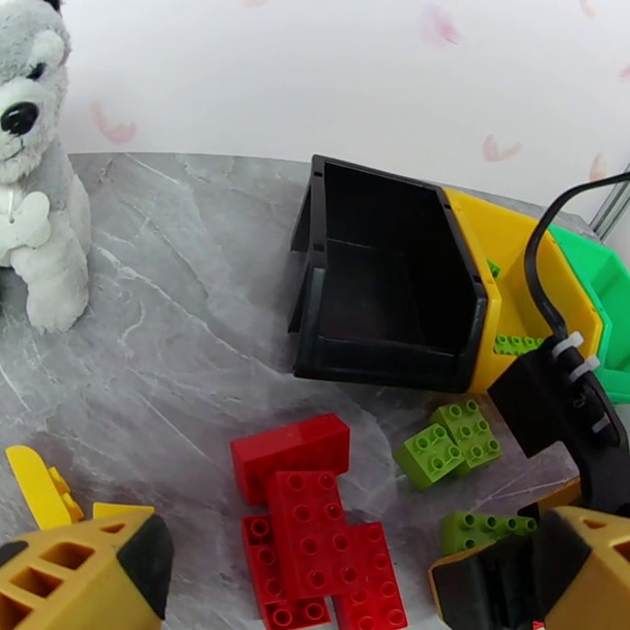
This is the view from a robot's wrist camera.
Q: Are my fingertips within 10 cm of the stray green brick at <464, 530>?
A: no
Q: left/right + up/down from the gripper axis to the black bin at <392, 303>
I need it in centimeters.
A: 3.0 cm to the right, then 6.7 cm down
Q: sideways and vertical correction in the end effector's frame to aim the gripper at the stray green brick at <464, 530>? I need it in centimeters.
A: 6.3 cm to the right, then 13.1 cm down
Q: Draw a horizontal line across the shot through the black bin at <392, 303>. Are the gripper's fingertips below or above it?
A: below
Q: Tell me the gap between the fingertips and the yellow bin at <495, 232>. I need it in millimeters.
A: around 370 mm
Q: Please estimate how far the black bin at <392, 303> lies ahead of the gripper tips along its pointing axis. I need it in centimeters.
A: around 27.4 cm
